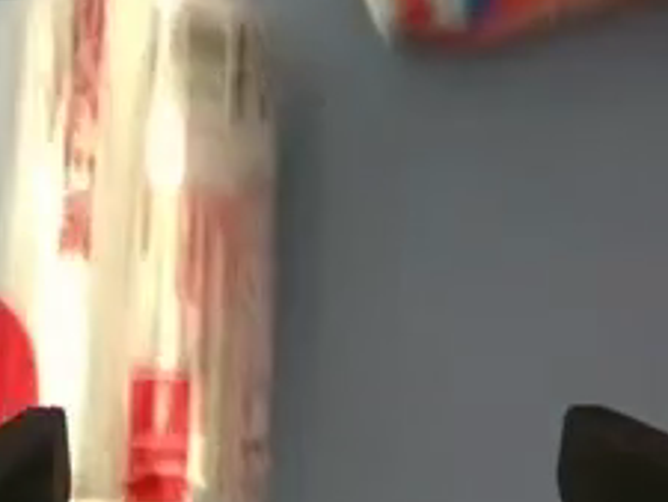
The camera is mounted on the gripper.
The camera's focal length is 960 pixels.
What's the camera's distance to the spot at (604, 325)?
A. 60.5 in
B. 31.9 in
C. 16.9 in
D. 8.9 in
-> D
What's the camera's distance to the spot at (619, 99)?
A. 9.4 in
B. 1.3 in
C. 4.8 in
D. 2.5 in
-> A
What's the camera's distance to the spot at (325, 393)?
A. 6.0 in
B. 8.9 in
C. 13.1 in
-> B
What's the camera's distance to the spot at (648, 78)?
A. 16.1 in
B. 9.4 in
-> B
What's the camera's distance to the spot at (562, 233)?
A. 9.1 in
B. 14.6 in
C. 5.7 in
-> A
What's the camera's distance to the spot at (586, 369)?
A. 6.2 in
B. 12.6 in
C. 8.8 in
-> C
